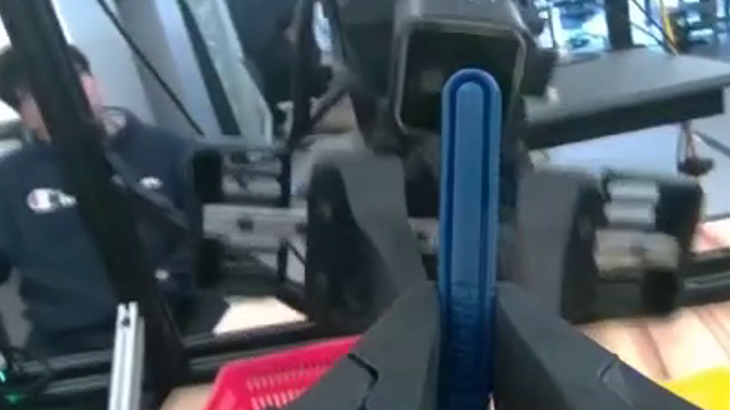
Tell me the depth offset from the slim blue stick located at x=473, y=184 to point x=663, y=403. approx. -1.2 inches
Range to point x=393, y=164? approx. 7.7 inches
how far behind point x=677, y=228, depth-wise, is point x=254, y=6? approx. 158.3 inches
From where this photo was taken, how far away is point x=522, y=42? approx. 7.9 inches
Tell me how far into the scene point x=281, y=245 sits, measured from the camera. approx. 8.5 inches
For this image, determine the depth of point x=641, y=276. approx. 8.6 inches
